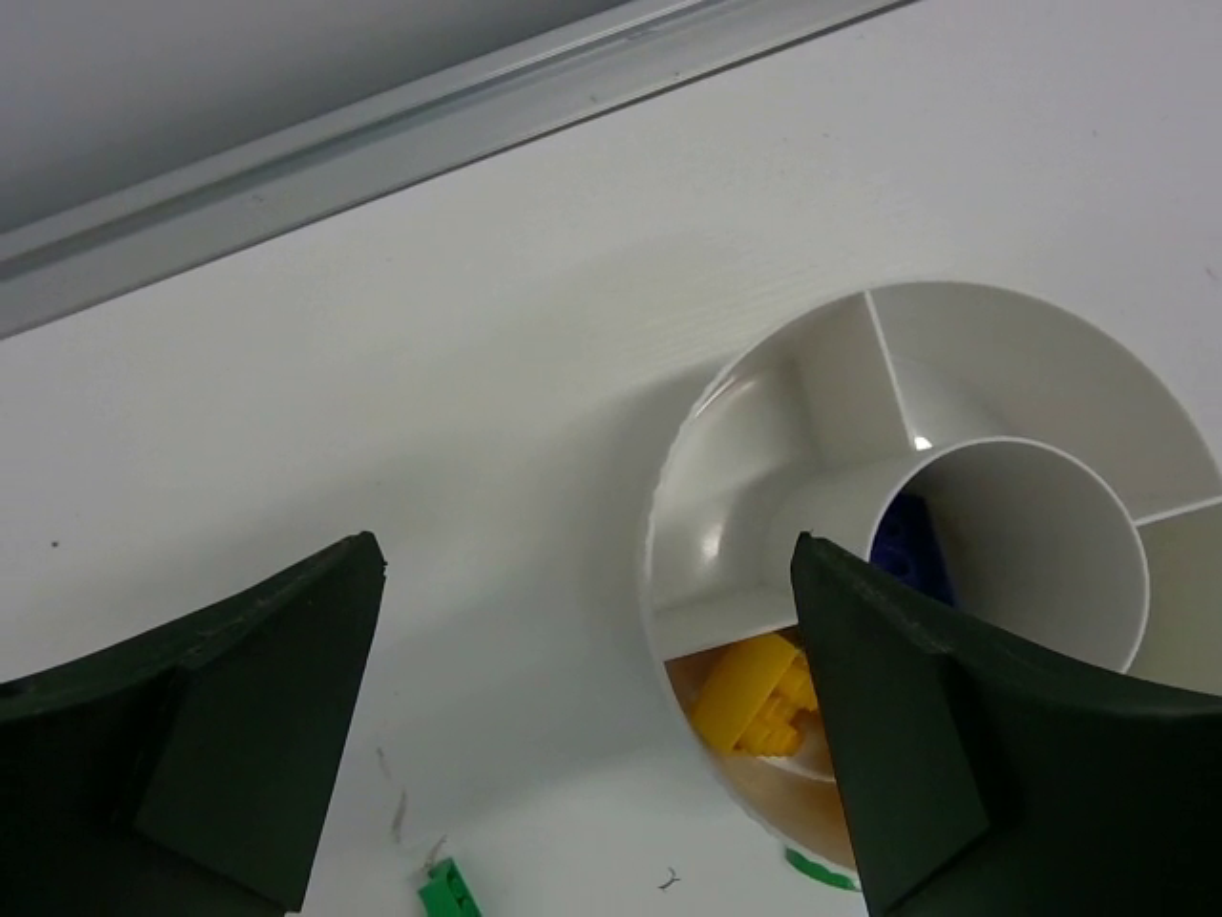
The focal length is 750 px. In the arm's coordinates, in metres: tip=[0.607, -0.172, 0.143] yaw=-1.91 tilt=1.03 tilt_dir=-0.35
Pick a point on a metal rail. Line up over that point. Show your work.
Metal rail: at (382, 144)
Spot straight below the gripper: (595, 565)
Gap right in the picture ≈ -0.081 m
Gap up in the picture ≈ 0.162 m
Picture right, in the arm's axes = (cos(yaw), sin(yaw)) = (cos(-1.91), sin(-1.91)) = (-0.333, -0.943)
Picture up, in the arm's axes = (-sin(yaw), cos(yaw)) = (0.943, -0.333)
Move = gap right × picture right + gap up × picture up = -0.081 × (-0.333, -0.943) + 0.162 × (0.943, -0.333) = (0.180, 0.022) m
New position = tip + move = (0.607, -0.172) + (0.180, 0.022) = (0.787, -0.150) m
Distance to move = √(0.180² + 0.022²) = 0.181 m
Lined up already (within 0.02 m)? 0.181 ≥ 0.02, so no
